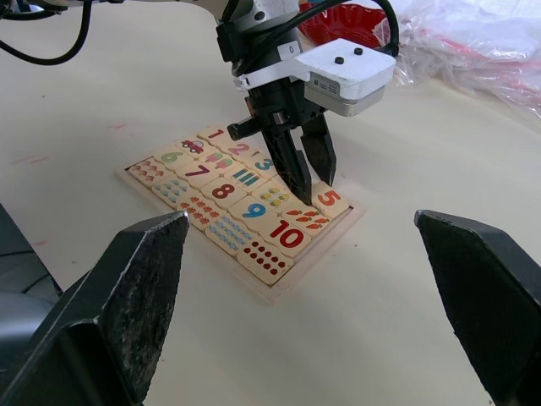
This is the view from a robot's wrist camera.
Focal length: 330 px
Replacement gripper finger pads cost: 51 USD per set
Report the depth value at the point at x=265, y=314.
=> Maybe 21.8 centimetres.
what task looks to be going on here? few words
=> Robot handling number puzzle pieces
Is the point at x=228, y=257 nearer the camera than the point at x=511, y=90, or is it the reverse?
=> Closer: the point at x=228, y=257
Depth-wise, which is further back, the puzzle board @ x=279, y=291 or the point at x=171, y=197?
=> The point at x=171, y=197, it's more distant.
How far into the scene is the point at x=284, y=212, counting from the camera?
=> Roughly 28.2 centimetres from the viewpoint.
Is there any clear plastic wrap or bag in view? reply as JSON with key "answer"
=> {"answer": "yes"}
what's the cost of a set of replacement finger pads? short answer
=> 51 USD per set
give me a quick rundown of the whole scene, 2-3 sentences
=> A wooden number puzzle with printed digits and small pictures lies on a pale table, and a robot arm with a black two-finger gripper is reaching down to it. A red item and some clear plastic packaging are at the back of the table. Two dark gripper fingers frame the near left and right of the view.
